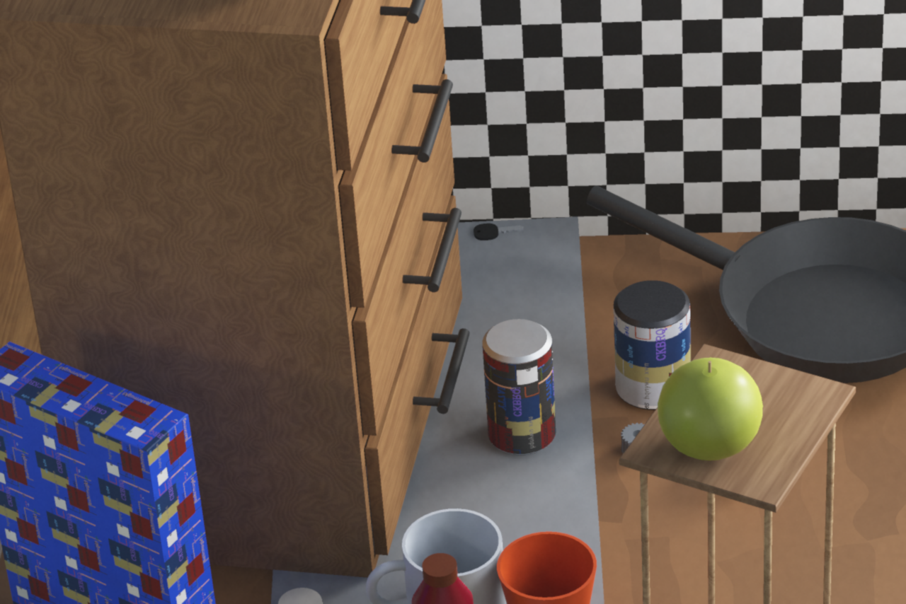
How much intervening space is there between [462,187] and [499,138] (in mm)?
79

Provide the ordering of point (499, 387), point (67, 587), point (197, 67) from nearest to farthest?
point (197, 67), point (67, 587), point (499, 387)

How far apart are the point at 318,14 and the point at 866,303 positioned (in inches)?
33.24

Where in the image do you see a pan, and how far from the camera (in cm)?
(804, 289), 305.9 cm

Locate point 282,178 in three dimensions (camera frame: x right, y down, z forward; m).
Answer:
(-0.142, -0.103, 2.490)

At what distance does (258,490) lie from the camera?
8.910ft

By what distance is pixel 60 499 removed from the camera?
2557 millimetres

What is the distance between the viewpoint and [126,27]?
2.423m

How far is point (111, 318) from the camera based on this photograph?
262.0 cm

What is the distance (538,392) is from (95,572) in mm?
486

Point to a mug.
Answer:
[453, 539]

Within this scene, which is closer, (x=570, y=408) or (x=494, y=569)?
(x=494, y=569)

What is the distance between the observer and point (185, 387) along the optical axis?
8.707 feet

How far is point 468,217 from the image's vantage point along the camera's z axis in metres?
3.399

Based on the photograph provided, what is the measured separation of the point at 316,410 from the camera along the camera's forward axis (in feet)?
8.671

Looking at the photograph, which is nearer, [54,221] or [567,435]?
[54,221]

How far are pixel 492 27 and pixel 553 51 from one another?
0.238 ft

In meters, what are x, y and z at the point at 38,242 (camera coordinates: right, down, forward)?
(-0.358, -0.051, 2.581)

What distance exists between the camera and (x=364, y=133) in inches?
100.93
